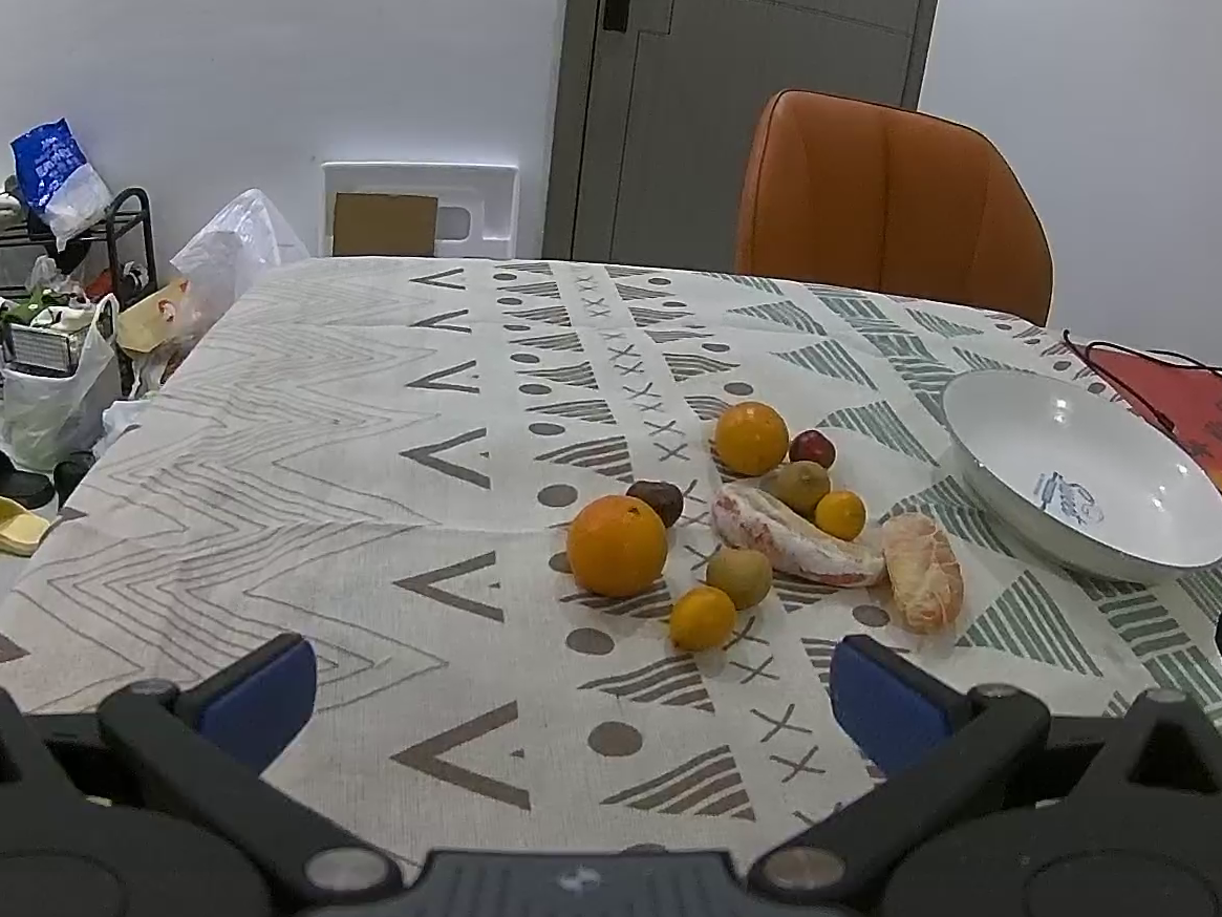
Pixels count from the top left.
Is the breadth of the oranges smaller than 3 centimetres? Return a boolean.
False
Can you tell how far the oranges is from the camera?
About 30.9 centimetres
Depth to the fruits, please.
About 31.3 centimetres
